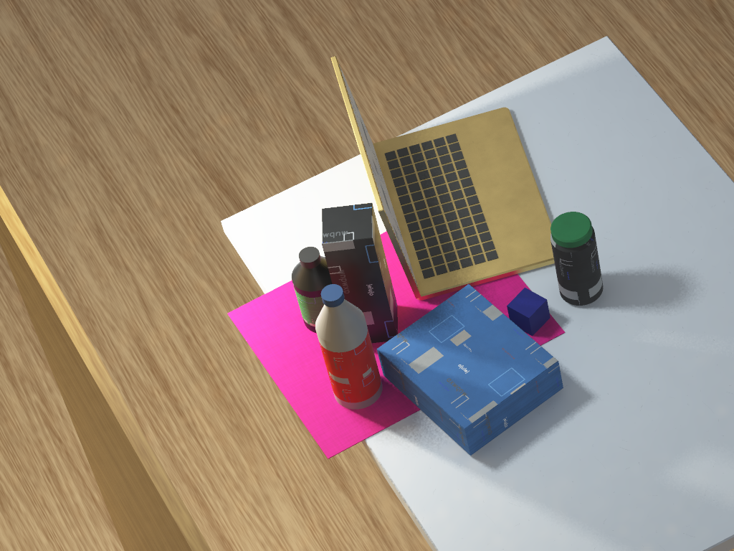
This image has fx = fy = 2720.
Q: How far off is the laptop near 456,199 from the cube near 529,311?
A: 0.27 m
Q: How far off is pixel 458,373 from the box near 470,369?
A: 0.02 m
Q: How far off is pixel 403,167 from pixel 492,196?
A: 0.15 m
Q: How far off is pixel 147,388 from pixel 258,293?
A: 0.28 m
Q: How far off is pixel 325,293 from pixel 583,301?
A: 0.40 m
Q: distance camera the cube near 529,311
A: 3.80 m
